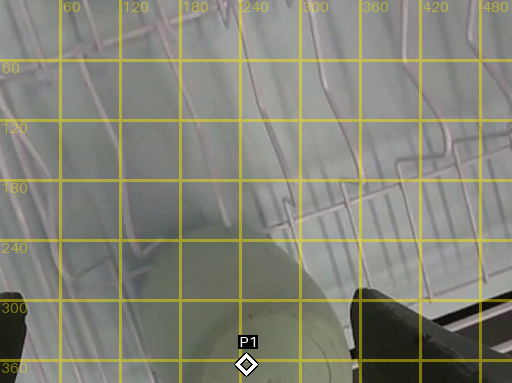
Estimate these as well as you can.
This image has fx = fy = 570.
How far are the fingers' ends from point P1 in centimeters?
Around 2.9 centimetres

